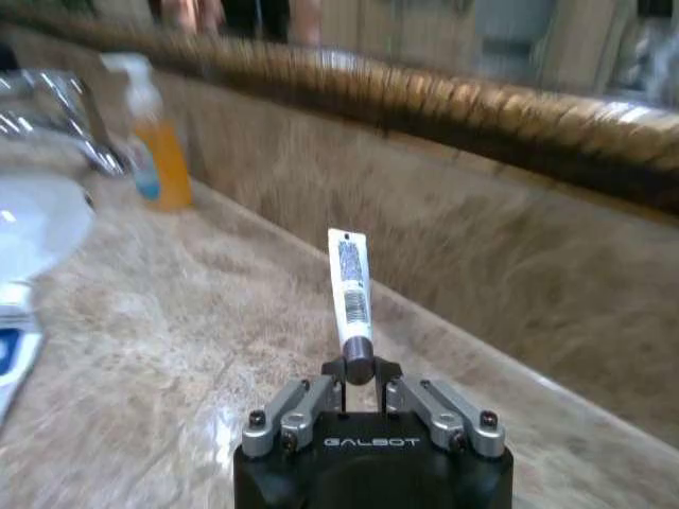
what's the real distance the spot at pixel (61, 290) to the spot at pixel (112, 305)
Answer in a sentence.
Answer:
The spot at pixel (61, 290) and the spot at pixel (112, 305) are 7.5cm apart.
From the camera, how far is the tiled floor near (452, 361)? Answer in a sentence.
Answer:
I don't see any tiled floor in this image.
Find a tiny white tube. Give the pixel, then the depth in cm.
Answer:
(350, 292), 24.7cm
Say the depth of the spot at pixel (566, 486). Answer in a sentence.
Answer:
The range from the camera to the spot at pixel (566, 486) is 24.5cm.
